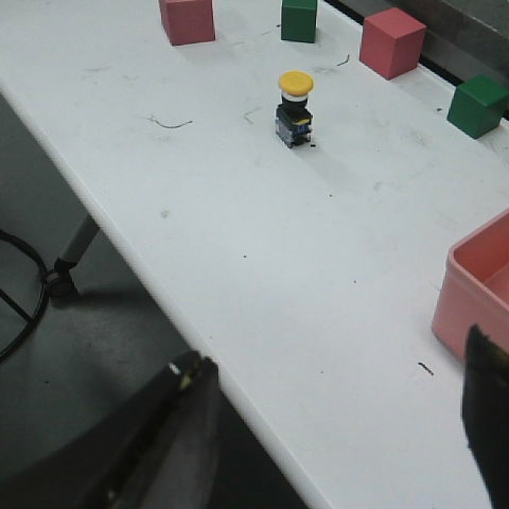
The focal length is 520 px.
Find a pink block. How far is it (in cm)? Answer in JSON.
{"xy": [392, 36], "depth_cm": 66.8}
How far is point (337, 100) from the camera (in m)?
0.675
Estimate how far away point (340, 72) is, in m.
0.713
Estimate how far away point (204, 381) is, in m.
0.105
